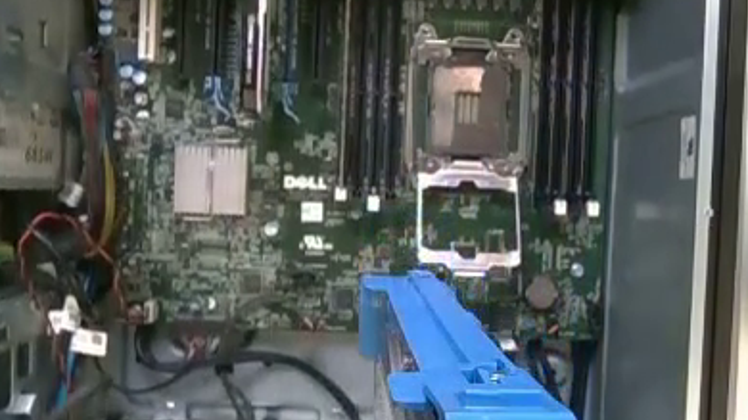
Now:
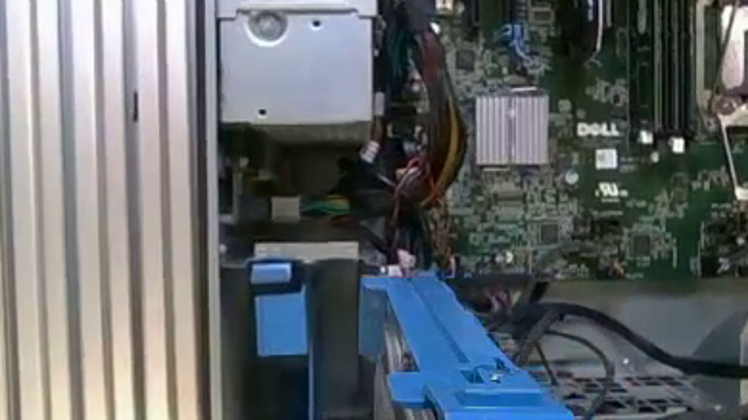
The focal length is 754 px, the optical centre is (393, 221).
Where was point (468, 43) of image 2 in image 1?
[178, 92]
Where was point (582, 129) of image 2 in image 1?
[288, 181]
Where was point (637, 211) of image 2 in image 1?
[341, 265]
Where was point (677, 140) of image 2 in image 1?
[374, 198]
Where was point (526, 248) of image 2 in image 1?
[228, 296]
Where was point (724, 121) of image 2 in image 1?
[424, 181]
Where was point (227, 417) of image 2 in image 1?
out of view
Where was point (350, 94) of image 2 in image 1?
out of view
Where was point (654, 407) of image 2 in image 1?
out of view
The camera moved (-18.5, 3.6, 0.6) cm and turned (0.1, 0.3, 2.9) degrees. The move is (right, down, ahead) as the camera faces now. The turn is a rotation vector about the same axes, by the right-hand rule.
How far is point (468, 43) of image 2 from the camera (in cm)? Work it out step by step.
Match in image 1: (178, 92)
Lens distortion: small
Without the rotation = (178, 92) rotated by (-0.1, -0.3, -2.9) degrees = (168, 104)
Disparity in x = 168 − 468 = -300 px
Pixels from centre = 168 − 393 = -225 px
Depth = (focal length × move right − pixels from centre × move ahead) / disparity = (754 × (-18.5) − (-225) × 0.6) / (-300) = (-13949 − (-135)) / (-300) = -13814 / (-300) = 46.0 cm
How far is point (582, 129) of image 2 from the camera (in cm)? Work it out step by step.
Match in image 1: (288, 181)
Lens distortion: small
Without the rotation = (288, 181) rotated by (-0.1, -0.3, -2.9) degrees = (282, 188)
Disparity in x = 282 − 582 = -300 px
Pixels from centre = 282 − 393 = -111 px
Depth = (focal length × move right − pixels from centre × move ahead) / disparity = (754 × (-18.5) − (-111) × 0.6) / (-300) = (-13949 − (-66.6)) / (-300) = -13882.4 / (-300) = 46.3 cm
